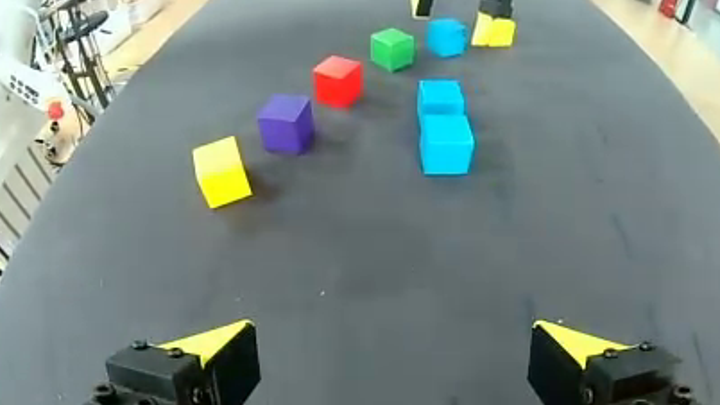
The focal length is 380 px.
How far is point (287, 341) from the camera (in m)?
0.17
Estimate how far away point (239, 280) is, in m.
0.20
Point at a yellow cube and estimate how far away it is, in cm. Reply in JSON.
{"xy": [219, 163], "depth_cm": 21.1}
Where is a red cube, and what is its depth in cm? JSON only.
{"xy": [337, 77], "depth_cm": 28.1}
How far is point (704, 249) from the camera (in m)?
0.22
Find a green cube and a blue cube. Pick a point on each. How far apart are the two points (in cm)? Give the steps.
Green cube: pixel (393, 47), depth ≈ 32.9 cm
Blue cube: pixel (445, 135), depth ≈ 24.2 cm
Difference in the image plane ≈ 10.3 cm
Depth difference = 32.9 − 24.2 = 8.7 cm
Straight-line distance = √(difference in the image plane² + depth difference²) = √(10.3² + 8.7²) = 13.5 cm
